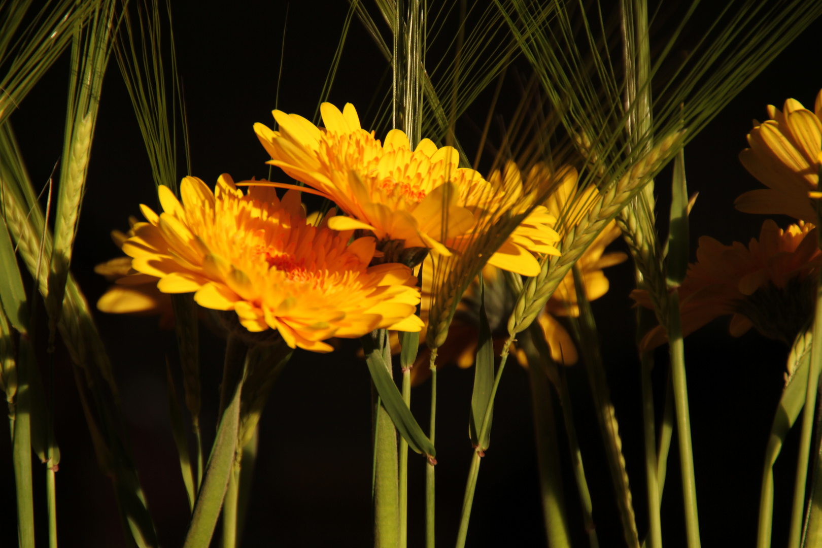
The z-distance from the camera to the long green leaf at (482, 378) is 23.9 centimeters.
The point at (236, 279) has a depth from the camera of 18.7 centimeters.
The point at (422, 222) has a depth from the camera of 20.0 centimeters.
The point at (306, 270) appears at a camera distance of 21.1 centimeters.
